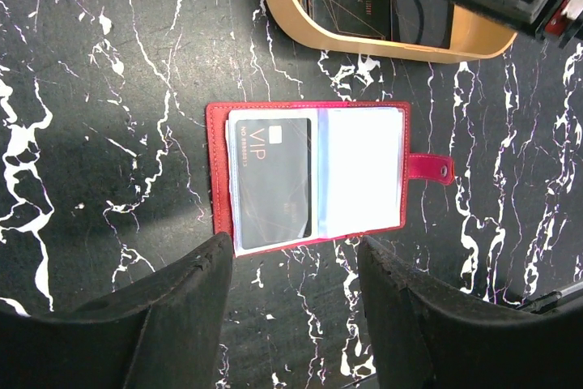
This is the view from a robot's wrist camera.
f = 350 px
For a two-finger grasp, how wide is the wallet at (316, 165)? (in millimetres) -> The width of the wallet at (316, 165) is 102 millimetres.
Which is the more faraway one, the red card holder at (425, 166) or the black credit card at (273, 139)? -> Comparing how far the red card holder at (425, 166) and the black credit card at (273, 139) are from the camera, the farther is the red card holder.
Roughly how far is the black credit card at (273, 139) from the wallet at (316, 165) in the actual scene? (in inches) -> From the black credit card at (273, 139) to the wallet at (316, 165) it is 1.5 inches.
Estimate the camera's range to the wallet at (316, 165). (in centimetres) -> In this image, the depth of the wallet at (316, 165) is roughly 24.7 centimetres.
